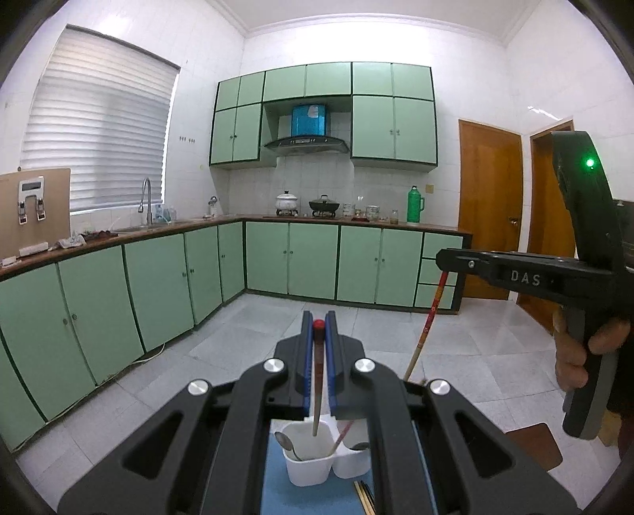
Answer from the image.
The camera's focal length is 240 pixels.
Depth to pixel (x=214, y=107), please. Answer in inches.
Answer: Its depth is about 86.2 in.
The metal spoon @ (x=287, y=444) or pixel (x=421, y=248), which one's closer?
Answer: The metal spoon @ (x=287, y=444) is closest.
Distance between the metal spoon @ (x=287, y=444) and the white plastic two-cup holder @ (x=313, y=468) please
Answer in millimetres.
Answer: I get 51 mm.
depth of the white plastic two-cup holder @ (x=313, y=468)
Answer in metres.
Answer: 0.240 m from the camera.
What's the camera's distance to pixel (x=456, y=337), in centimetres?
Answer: 162.4 cm, roughly.
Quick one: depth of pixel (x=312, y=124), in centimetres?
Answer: Its depth is about 215.1 cm.
